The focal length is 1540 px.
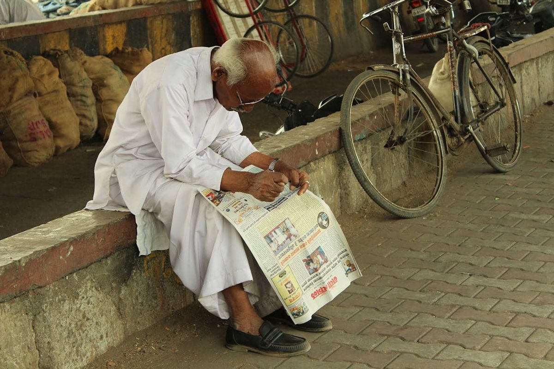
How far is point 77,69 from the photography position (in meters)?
13.0

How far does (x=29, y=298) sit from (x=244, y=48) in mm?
1310

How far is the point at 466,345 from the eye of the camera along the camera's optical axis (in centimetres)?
623

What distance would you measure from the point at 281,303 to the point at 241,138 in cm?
98

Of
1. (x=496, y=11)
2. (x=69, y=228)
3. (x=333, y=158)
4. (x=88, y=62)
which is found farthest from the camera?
(x=496, y=11)

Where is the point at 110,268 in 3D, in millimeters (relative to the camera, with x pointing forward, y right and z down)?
(6414, -695, 351)

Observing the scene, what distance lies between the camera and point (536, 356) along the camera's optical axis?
593 cm

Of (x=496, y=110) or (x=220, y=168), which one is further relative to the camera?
(x=496, y=110)

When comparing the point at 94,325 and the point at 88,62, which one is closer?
the point at 94,325

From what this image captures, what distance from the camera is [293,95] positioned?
16.6m

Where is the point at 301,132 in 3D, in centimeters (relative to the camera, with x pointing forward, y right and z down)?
(906, 15, -31)

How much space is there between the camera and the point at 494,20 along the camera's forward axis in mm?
18094

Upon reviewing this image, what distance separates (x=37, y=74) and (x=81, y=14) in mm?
2366

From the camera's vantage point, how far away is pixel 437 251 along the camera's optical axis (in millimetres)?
8320

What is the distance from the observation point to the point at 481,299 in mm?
7062

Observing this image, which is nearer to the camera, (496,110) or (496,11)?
(496,110)

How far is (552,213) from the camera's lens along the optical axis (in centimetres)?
913

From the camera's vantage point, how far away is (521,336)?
6273mm

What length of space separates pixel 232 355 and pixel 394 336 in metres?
0.69

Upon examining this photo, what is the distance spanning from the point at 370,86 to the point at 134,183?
944 cm

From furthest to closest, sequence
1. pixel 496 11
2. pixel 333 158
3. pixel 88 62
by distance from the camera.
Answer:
pixel 496 11 > pixel 88 62 > pixel 333 158

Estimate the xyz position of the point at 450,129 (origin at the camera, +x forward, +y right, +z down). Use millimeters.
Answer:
(9992, 1127, -355)

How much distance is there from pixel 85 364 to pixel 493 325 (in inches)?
67.7
